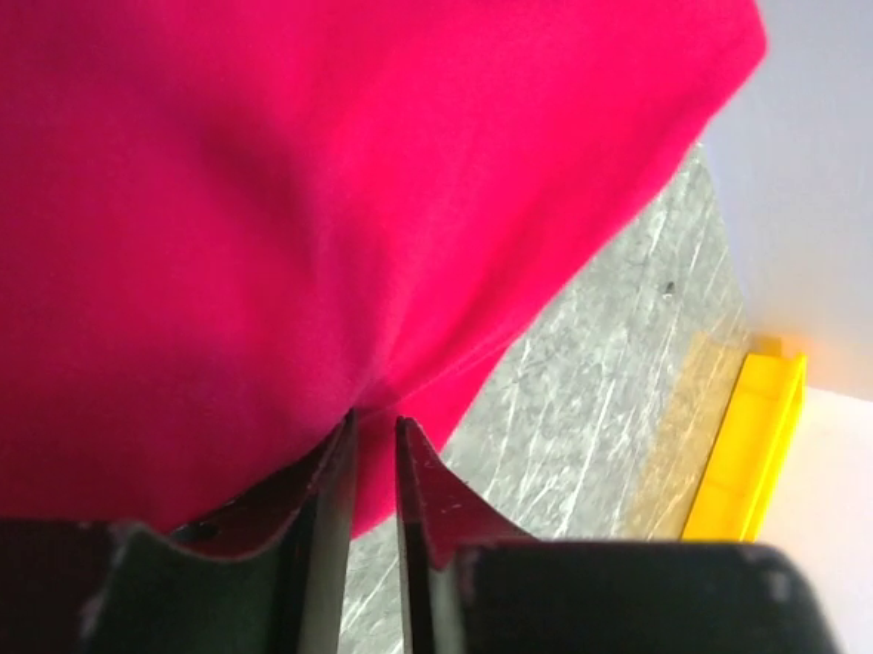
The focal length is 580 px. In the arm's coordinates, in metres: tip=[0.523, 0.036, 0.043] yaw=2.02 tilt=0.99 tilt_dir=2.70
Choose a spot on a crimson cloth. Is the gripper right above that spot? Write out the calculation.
Crimson cloth: at (227, 222)
Where the gripper would land: (366, 424)
Gap right in the image ≈ -0.036 m
Gap up in the image ≈ 0.054 m
Image right, in the arm's axes = (cos(yaw), sin(yaw)) = (cos(2.02), sin(2.02)) = (-0.434, 0.901)
Image up, in the arm's axes = (-sin(yaw), cos(yaw)) = (-0.901, -0.434)
Move = gap right · image right + gap up · image up = -0.036 · (-0.434, 0.901) + 0.054 · (-0.901, -0.434) = (-0.033, -0.056) m
New position = tip + move = (0.523, 0.036) + (-0.033, -0.056) = (0.490, -0.020) m
Length of the move = √((-0.033)² + (-0.056)²) = 0.065 m
Lined up (within 0.02 m)? 0.065 ≥ 0.02, so no
